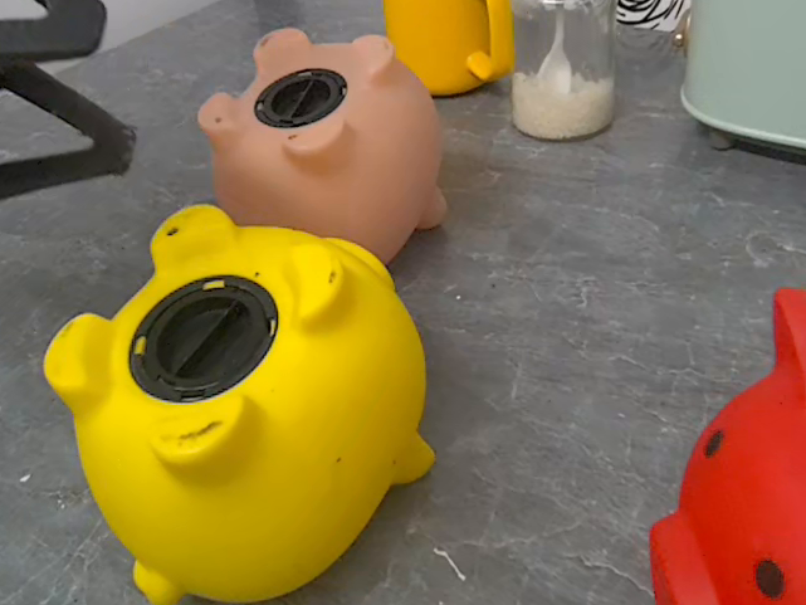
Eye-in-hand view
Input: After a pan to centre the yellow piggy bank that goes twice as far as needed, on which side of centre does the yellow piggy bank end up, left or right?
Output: Right
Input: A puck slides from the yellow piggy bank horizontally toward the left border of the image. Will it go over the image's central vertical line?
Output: No
